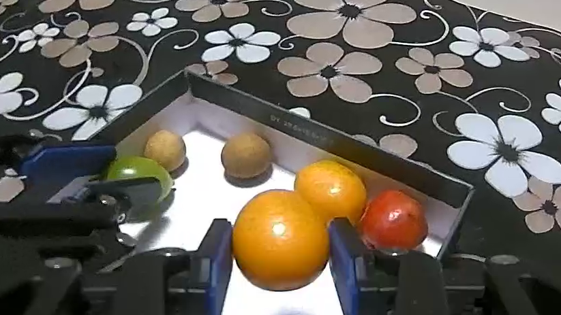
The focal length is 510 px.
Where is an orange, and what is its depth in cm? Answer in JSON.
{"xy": [278, 236], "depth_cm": 13.1}
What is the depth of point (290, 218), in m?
0.135
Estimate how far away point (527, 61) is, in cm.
35.1
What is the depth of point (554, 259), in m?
0.222
